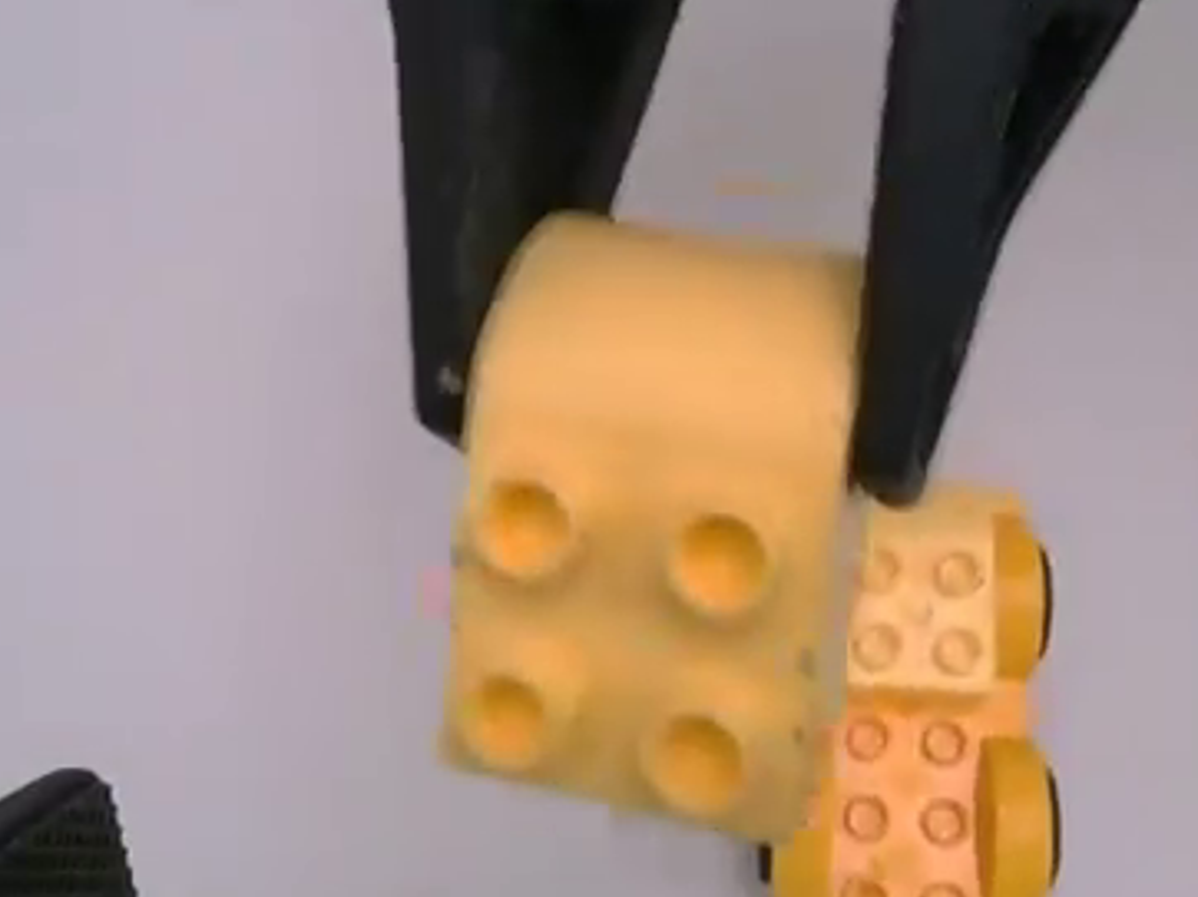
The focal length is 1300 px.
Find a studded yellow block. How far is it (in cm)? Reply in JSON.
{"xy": [653, 551], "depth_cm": 10.2}
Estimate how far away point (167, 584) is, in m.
0.30
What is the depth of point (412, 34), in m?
0.10
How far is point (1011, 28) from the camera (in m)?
0.09
